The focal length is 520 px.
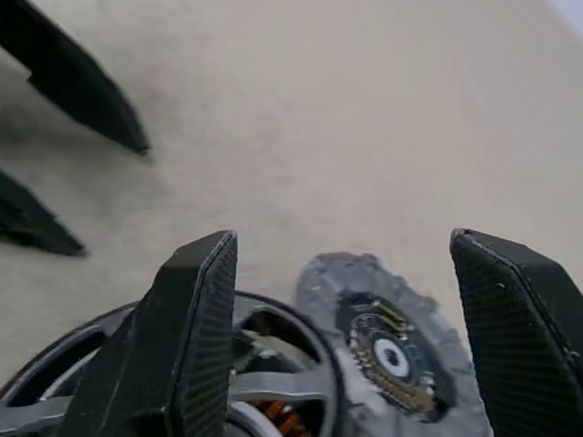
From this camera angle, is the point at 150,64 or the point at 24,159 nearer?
the point at 24,159

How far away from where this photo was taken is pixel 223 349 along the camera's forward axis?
8.6cm

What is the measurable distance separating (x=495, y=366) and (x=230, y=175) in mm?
170

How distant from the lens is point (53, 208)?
18.4cm

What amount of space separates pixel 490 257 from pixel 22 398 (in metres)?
0.115

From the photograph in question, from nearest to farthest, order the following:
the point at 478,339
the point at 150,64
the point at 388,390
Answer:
the point at 478,339
the point at 388,390
the point at 150,64

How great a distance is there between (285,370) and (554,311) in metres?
0.086

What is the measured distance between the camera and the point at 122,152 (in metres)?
0.214

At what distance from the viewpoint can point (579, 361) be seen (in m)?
0.064

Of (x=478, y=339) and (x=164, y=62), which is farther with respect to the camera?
(x=164, y=62)

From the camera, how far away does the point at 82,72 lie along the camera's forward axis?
18.7cm

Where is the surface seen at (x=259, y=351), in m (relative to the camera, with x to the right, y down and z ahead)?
(-0.009, 0.036, 0.144)

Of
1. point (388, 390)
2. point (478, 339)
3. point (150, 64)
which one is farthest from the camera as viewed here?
point (150, 64)

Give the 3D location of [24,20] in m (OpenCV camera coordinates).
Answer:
(-0.098, -0.073, 0.183)

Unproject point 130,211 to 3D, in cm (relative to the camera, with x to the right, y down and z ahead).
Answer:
(-6.2, -0.3, 20.0)

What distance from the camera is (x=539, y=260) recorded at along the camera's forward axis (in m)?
0.082

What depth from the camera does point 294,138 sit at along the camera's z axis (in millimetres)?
274

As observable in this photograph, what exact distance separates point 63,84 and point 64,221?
0.173 feet

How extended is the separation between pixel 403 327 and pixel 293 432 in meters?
0.089

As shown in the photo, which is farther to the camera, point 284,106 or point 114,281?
point 284,106

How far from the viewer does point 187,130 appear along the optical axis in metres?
0.240

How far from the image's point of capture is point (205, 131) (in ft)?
0.806

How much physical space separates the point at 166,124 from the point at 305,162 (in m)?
0.073
